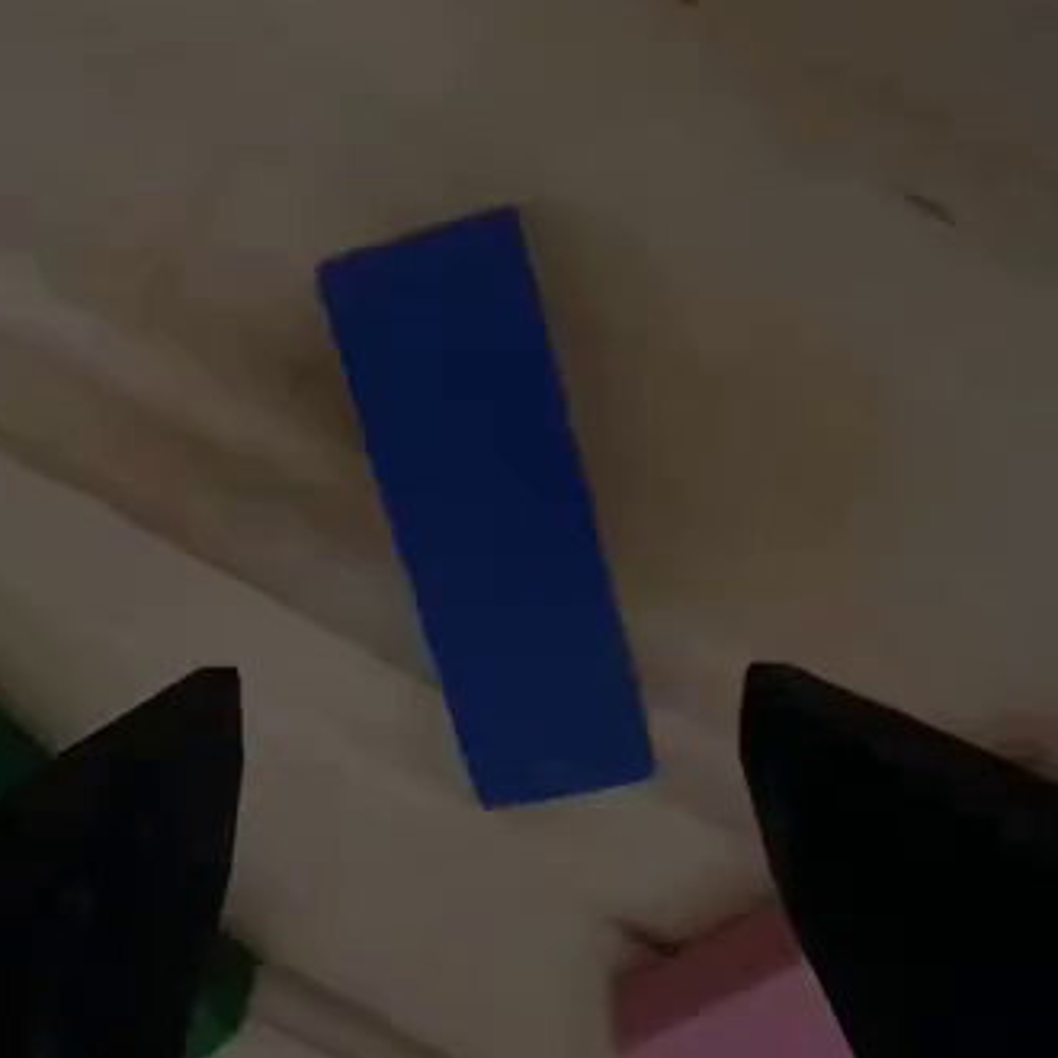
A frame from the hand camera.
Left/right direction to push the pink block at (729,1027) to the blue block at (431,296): left.
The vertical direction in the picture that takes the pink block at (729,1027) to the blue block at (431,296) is up.
